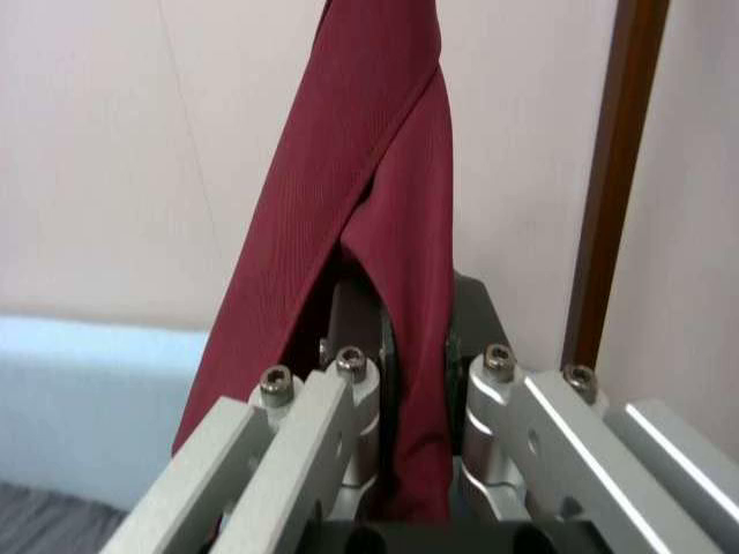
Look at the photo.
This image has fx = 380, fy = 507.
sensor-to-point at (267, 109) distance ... 66.3 cm
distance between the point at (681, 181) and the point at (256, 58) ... 67.2 cm
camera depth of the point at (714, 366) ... 63.1 cm
